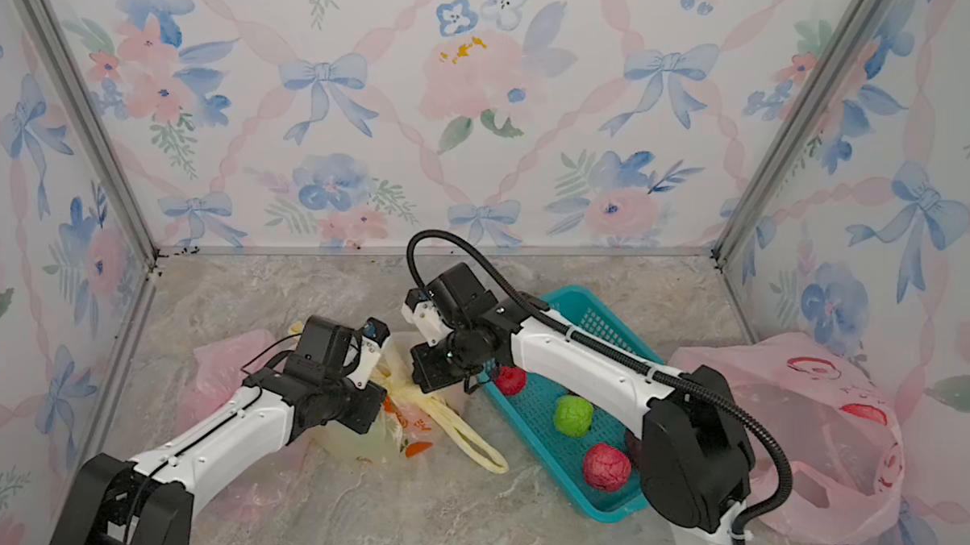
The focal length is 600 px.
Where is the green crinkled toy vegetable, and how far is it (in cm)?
(574, 416), 93.2 cm
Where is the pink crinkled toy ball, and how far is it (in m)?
(606, 467), 0.876 m
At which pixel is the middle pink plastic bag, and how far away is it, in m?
(216, 367), 0.856 m
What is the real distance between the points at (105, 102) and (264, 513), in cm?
72.6
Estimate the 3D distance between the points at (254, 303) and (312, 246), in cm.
19.3
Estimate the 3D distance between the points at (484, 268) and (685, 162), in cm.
62.9
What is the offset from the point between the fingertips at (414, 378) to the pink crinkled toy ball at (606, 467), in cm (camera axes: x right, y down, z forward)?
27.9, 12.3, -5.6
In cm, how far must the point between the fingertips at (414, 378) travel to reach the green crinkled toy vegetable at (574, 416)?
25.5
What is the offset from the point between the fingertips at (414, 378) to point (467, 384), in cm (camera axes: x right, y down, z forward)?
7.1, -0.4, -10.9
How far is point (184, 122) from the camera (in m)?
1.049
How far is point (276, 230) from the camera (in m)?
1.230
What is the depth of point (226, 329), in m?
1.112
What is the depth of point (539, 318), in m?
0.673
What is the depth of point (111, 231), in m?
1.153
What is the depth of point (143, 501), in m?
0.448
